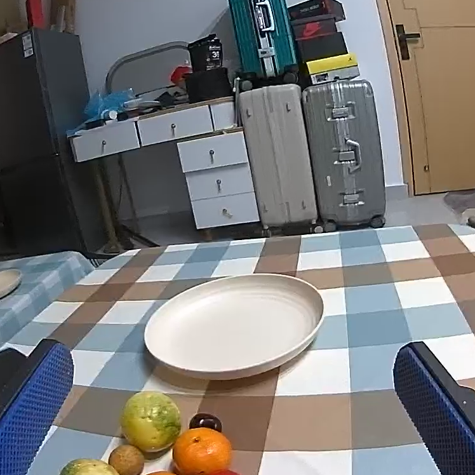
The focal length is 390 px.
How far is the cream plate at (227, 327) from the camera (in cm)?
41.8
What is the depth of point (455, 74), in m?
1.95
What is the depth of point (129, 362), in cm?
40.5
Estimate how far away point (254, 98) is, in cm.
178.0
